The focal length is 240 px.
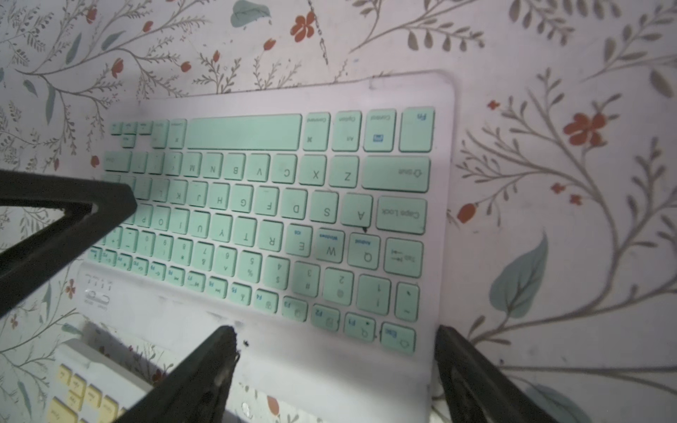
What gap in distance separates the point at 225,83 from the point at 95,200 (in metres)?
0.094

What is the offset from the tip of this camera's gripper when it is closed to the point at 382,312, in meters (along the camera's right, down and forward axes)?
(0.020, -0.006, 0.012)

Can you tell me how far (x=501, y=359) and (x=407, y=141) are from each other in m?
0.092

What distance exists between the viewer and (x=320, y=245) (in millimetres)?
119

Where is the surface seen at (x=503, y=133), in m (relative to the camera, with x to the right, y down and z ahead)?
(0.071, -0.029, 0.100)

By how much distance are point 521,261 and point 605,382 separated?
4.4 centimetres

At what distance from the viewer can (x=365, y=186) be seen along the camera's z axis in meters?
0.114

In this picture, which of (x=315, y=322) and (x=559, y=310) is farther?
(x=315, y=322)

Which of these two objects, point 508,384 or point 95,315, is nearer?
point 508,384

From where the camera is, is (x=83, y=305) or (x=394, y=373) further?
(x=83, y=305)

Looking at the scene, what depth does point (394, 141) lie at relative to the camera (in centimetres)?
11.2

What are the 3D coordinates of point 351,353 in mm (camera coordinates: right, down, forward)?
(7, 63, 110)

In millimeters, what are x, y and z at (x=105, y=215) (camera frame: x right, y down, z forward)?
(-107, 3, 110)

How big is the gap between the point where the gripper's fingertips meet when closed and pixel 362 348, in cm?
2.0

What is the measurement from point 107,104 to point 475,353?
0.964 ft

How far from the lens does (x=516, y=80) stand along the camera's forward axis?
10.1 centimetres

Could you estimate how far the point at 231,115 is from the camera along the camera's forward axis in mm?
148

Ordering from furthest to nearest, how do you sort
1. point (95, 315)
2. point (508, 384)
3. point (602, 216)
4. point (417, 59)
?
1. point (95, 315)
2. point (417, 59)
3. point (602, 216)
4. point (508, 384)

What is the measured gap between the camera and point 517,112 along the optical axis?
0.099m

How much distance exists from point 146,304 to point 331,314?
132 mm

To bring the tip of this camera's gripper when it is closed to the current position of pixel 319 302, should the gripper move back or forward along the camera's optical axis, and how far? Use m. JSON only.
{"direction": "forward", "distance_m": 0.021}

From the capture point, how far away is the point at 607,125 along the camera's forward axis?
89 mm

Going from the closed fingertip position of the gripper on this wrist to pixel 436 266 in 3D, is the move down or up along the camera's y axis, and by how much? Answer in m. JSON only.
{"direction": "up", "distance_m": 0.027}

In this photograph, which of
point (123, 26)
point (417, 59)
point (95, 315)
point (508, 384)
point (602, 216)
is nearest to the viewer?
point (508, 384)

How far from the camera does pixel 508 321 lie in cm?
9.4

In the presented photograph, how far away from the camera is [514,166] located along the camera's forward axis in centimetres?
9.8
